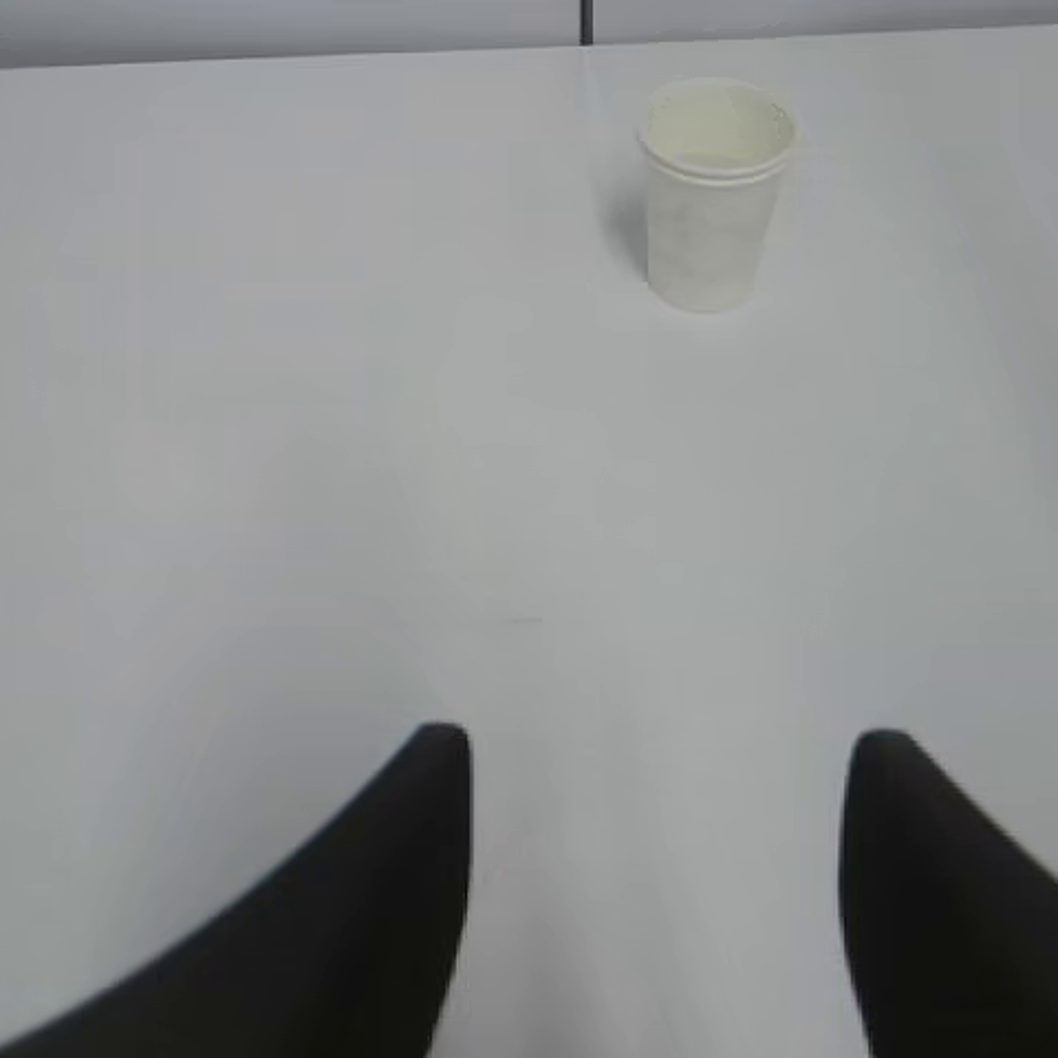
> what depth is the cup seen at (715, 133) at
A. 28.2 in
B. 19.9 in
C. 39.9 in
B
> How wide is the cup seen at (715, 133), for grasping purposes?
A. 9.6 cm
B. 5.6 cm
B
